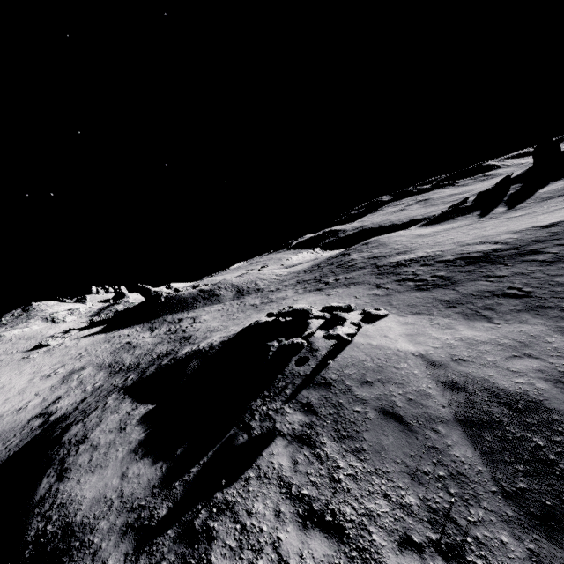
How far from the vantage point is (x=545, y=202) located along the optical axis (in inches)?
1019

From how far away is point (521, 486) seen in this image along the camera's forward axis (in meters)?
5.32

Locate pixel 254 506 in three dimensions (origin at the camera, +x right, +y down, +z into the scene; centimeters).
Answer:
(-59, 480, 603)

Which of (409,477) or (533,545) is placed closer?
(533,545)

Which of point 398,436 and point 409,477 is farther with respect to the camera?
point 398,436

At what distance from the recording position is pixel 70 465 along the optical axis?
9789 millimetres

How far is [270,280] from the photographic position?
133 ft

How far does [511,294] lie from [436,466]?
8374 millimetres

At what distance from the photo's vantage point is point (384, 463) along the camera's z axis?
6.49 m

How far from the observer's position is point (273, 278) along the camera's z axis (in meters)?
41.2

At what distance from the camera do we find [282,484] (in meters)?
6.41

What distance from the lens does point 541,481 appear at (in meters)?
5.27

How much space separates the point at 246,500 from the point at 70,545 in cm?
436

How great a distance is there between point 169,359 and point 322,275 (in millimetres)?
16274

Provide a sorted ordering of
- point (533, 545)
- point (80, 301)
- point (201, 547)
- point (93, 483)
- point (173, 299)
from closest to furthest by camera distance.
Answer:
1. point (533, 545)
2. point (201, 547)
3. point (93, 483)
4. point (173, 299)
5. point (80, 301)

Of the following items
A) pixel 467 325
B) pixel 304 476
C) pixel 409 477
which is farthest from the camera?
pixel 467 325

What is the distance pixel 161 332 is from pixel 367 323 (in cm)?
2559

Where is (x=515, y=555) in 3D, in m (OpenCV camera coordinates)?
(3.78, 4.44, 4.57)

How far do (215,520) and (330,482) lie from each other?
8.33 ft

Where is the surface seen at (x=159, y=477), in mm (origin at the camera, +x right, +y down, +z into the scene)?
(-3327, 5321, 7688)

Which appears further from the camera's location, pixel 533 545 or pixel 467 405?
pixel 467 405

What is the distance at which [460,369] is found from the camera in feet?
26.7

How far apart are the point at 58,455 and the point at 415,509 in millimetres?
12458
